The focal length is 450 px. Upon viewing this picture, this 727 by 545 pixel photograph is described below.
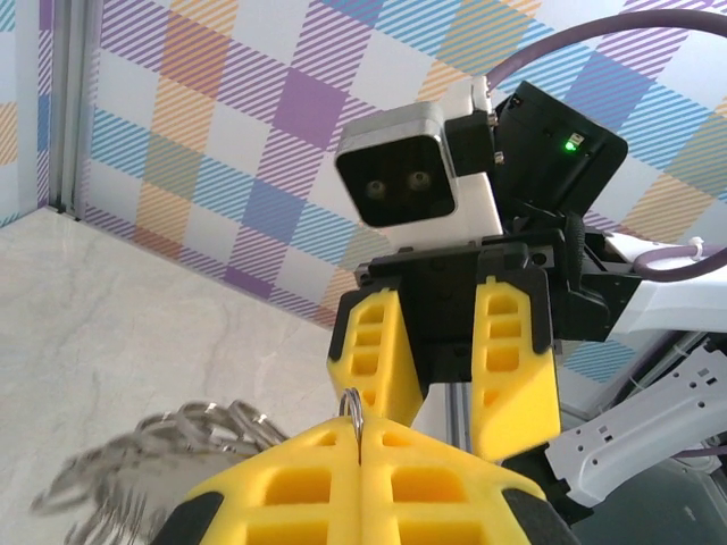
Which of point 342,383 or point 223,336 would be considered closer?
point 342,383

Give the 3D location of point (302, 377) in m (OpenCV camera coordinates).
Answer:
(-0.077, 0.147, 0.634)

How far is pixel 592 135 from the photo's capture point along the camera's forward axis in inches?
8.96

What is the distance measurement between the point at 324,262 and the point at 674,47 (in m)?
0.559

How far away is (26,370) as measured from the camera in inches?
19.00

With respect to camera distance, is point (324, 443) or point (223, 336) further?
point (223, 336)

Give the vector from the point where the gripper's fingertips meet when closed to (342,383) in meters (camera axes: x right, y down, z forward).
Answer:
(-0.006, 0.004, 0.069)

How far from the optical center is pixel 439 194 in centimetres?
18.2

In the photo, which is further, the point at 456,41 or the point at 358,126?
the point at 456,41

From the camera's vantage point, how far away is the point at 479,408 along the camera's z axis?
13.8 centimetres

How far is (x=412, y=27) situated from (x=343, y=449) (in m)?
0.606

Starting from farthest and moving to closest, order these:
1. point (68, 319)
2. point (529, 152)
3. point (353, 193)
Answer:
point (68, 319) → point (529, 152) → point (353, 193)

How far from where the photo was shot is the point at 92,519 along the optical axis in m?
0.390

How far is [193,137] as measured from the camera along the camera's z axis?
684mm

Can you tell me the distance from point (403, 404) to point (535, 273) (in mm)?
72

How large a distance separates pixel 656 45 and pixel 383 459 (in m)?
0.671

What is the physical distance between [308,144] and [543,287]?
0.558 m

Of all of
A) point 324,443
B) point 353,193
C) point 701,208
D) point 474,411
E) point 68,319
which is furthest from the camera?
point 701,208

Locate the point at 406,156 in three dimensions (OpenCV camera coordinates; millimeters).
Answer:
(19, -45, 170)

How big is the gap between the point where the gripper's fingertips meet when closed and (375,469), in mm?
25

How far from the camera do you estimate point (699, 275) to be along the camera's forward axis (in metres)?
0.289

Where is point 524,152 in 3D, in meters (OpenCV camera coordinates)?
(0.089, -0.064, 0.236)

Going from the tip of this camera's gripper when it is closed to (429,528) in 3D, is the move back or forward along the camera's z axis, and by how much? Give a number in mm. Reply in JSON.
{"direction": "back", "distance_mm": 34}

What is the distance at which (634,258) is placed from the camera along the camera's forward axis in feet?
0.973

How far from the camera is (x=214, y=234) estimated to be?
765 millimetres

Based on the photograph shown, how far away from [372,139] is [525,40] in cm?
50.2

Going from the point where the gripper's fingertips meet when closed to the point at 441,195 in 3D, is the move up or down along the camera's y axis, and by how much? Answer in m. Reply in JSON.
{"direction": "up", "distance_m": 0.067}
